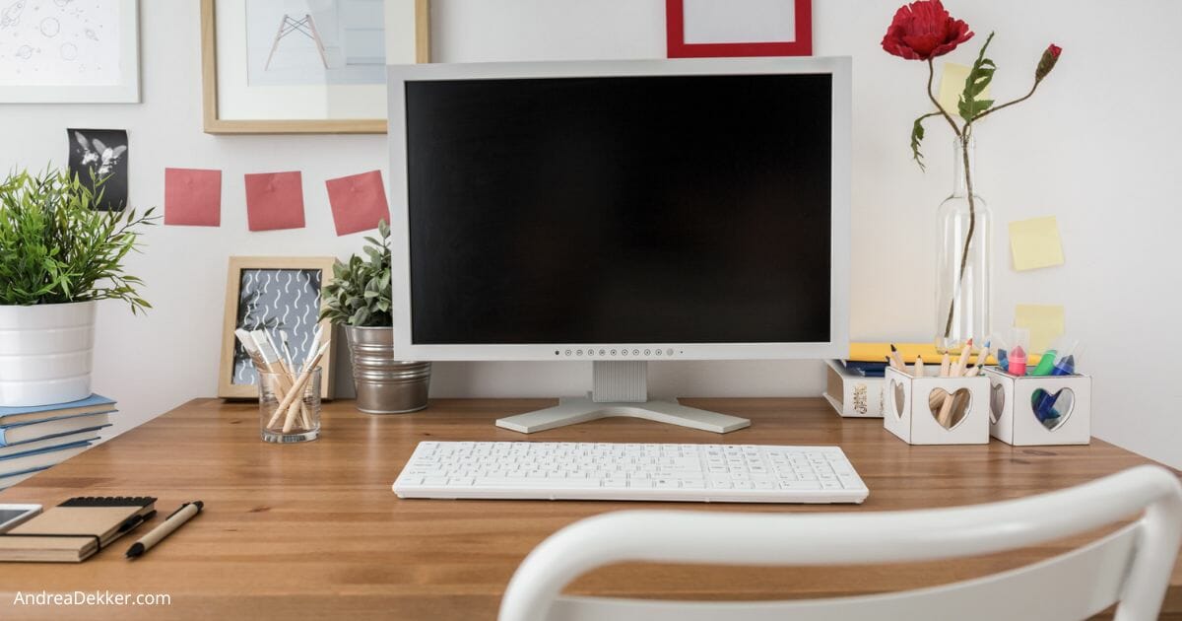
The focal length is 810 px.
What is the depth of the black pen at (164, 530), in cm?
73.8
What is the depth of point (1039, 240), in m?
1.348
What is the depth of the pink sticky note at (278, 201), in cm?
137.6
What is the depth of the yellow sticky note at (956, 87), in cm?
133.4
